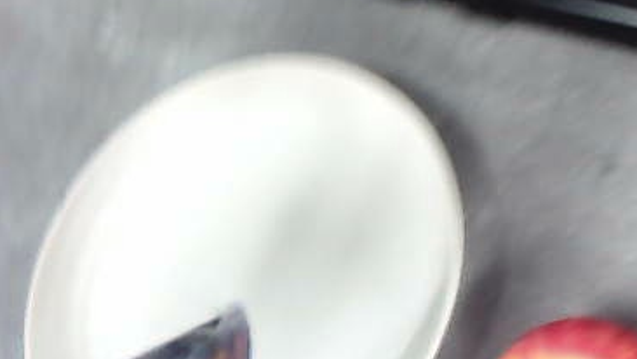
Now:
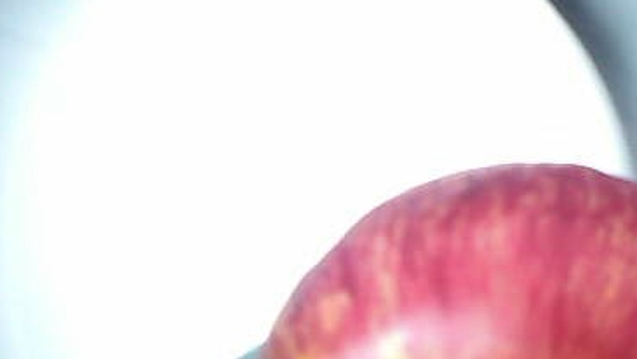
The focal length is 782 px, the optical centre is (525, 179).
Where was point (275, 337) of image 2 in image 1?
moved
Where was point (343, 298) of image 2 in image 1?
moved
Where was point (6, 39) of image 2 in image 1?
[48, 204]
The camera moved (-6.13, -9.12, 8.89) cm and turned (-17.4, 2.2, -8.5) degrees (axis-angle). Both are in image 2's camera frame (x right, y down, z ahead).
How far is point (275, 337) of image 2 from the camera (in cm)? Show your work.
Same point in image 1: it moved, so can't triangulate
Depth ≈ 8.3 cm
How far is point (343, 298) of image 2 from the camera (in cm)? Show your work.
Same point in image 1: it moved, so can't triangulate
Depth ≈ 7.7 cm
